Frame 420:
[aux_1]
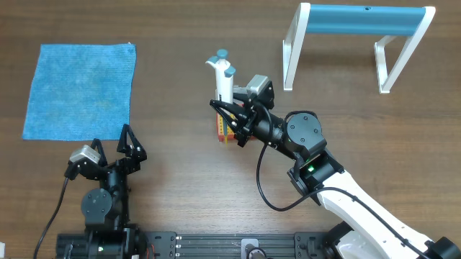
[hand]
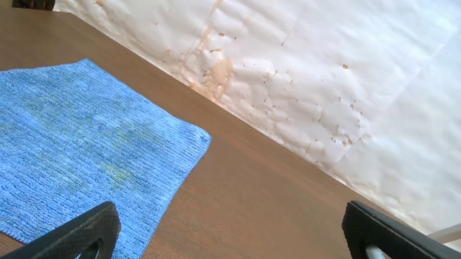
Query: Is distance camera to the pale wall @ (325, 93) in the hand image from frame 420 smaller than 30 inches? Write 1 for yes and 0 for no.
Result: 1
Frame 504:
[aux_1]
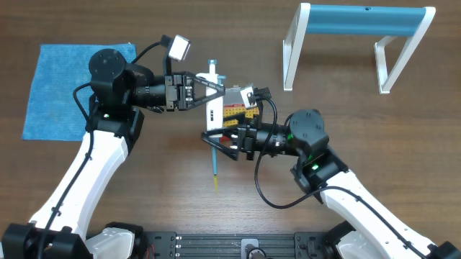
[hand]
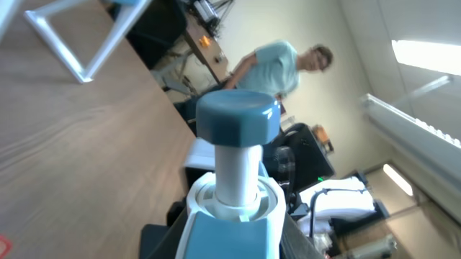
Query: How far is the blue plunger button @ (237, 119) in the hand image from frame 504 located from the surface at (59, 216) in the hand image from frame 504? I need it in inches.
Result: 16.6 inches
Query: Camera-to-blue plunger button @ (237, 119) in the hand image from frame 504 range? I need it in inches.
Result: 2.6 inches
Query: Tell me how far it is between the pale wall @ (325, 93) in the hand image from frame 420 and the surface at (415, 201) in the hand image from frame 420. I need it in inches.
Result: 15.7 inches
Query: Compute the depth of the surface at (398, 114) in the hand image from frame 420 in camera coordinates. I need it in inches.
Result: 22.2 inches
